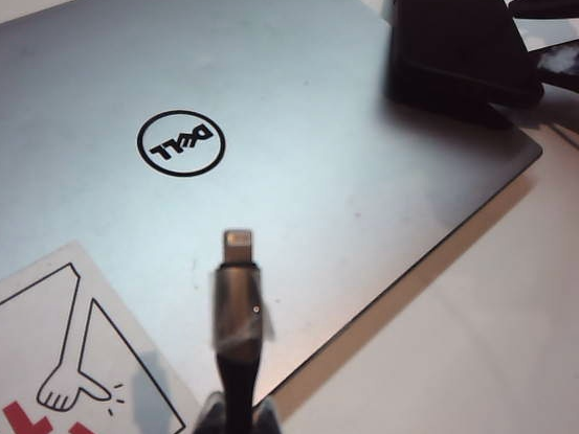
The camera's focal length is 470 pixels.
Of point (86, 246) and point (319, 163), the one with the larger depth is point (319, 163).
From point (319, 163) to point (86, 246) it is 4.4 inches.
The estimated depth of point (86, 128) from the camera is 8.7 inches.
Along the camera's viewing axis, point (9, 110) is 8.6 inches out.
